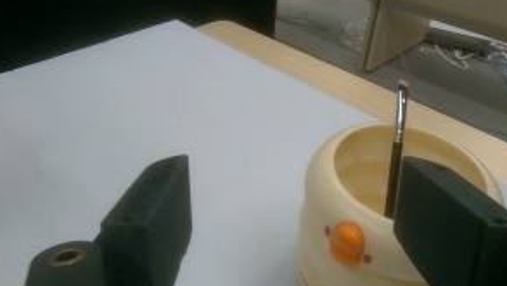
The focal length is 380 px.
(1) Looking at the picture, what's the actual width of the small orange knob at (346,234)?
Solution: 1.6 centimeters
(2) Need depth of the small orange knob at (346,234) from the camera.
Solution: 17.4 centimeters
